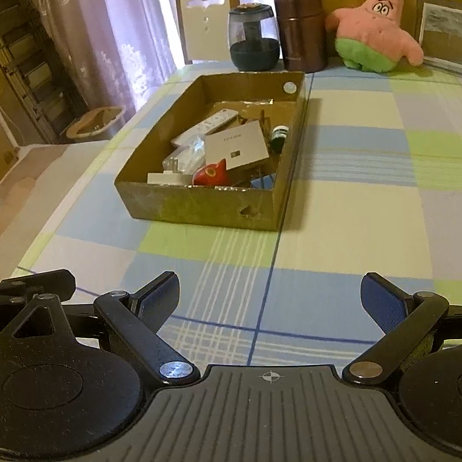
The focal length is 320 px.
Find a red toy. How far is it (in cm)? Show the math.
Position in the image: (212, 175)
Edge pixels: (192, 177), (226, 172)
Size in the image = sqrt((226 - 192)**2 + (177 - 172)**2) = 34 px
Real size ~ 4.0 cm
Depth = focal length * real size / size in the image = 320 * 4.0 / 34 = 37.6 cm
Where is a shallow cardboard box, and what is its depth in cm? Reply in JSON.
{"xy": [231, 206], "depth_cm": 36.6}
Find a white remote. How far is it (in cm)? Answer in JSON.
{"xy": [210, 125], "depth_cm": 54.8}
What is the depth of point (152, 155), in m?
0.47
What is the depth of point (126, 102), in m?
1.95
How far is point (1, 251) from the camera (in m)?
0.77
